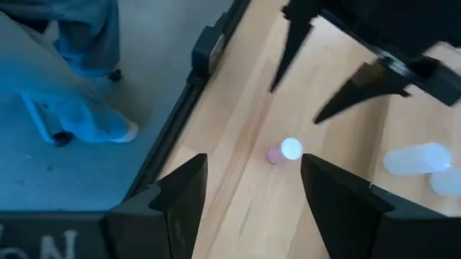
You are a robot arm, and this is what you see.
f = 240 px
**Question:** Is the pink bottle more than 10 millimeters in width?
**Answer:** yep

